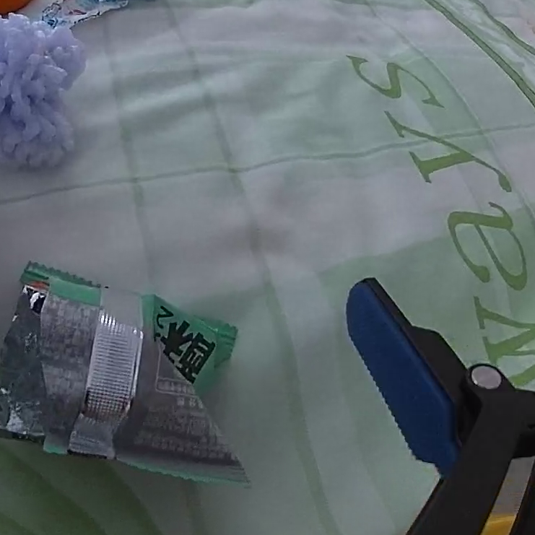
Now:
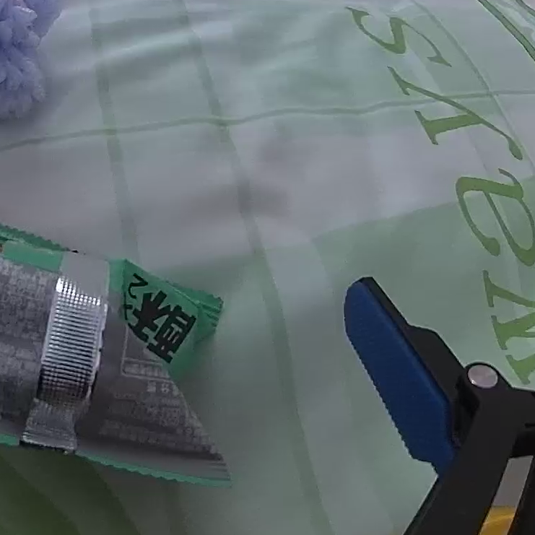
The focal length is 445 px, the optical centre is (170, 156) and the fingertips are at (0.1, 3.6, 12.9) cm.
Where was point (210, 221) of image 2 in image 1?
[225, 259]
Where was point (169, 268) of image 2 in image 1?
[190, 301]
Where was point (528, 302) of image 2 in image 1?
[517, 323]
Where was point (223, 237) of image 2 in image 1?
[236, 273]
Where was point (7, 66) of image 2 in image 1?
[40, 120]
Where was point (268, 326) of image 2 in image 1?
[278, 350]
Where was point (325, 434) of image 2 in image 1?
[331, 443]
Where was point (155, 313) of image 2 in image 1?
[180, 340]
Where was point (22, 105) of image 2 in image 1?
[53, 155]
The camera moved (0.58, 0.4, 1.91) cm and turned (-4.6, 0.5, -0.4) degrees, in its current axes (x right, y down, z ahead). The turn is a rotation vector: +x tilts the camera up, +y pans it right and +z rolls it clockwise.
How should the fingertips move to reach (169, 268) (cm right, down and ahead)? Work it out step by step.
Match in image 1: (190, 301)
Lens distortion: too large to triangulate
Depth ~ 14.0 cm
Right of the camera = (x - centre x) * depth / focal length = (169 - 170) * 14.0 / 445 = 0.0 cm
Down from the camera = (y - centre y) * depth / focal length = (268 - 156) * 14.0 / 445 = 3.5 cm
From the fingertips = (right, down, depth) - fingertips = (0.0, 3.5, 14.0) - (0.1, 3.6, 12.9) = (-0.1, -0.1, 1.1) cm
Would the fingertips close on that exact spot? maybe
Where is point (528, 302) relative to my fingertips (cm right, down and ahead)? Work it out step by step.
Match in image 1: (517, 323)
Lens distortion: noticeable, but triangulation still works here
Without the rotation = (517, 323) rotated by (4.6, -0.5, 0.4) degrees = (501, 285)
Shift in x = 501 - 528 = -27 px
Pixels from centre = 501 - 170 = 331 px
Depth = (focal length * move right - pixels from centre * move ahead) / shift = (445 * 0.58 - 331 * 1.91) / (-27) = (258.1 - 632.21) / (-27) = -374.11 / (-27) = 13.9 cm
Right of the camera ~ 15.6 cm
Down from the camera ~ 6.4 cm
From the fingertips = (right, down, depth) - fingertips = (15.6, 6.4, 13.9) - (0.1, 3.6, 12.9) = (15.5, 2.8, 1.0) cm
Would the fingertips close on that exact spot? no
